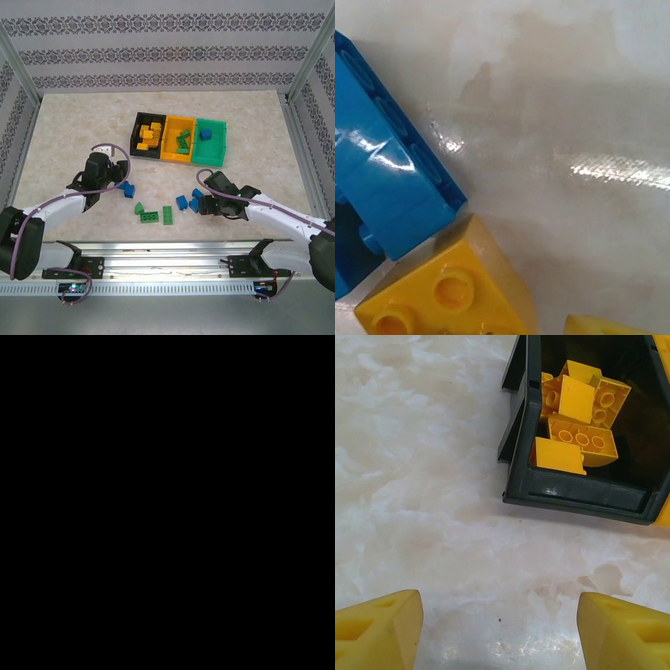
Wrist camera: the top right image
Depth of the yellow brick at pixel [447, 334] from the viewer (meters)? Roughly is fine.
About 0.08m
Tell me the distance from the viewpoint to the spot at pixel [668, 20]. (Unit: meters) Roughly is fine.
About 0.12m
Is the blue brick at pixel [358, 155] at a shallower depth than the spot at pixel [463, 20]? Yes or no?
Yes
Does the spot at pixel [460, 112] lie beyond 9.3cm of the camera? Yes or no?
Yes
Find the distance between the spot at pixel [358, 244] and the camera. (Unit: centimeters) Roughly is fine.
About 11cm
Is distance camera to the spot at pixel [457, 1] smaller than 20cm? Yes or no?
Yes
